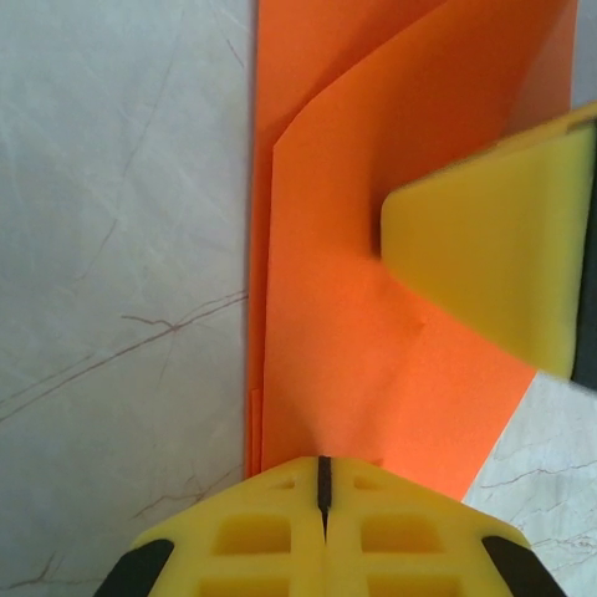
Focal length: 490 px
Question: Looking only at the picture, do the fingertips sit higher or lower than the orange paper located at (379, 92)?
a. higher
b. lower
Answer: b

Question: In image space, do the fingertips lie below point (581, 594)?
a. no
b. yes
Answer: a

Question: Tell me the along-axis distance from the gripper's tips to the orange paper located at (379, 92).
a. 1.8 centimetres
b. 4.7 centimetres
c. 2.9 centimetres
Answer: c

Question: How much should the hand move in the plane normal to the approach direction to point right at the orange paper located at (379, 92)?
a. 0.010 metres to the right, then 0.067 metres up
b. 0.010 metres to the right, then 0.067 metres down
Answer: a

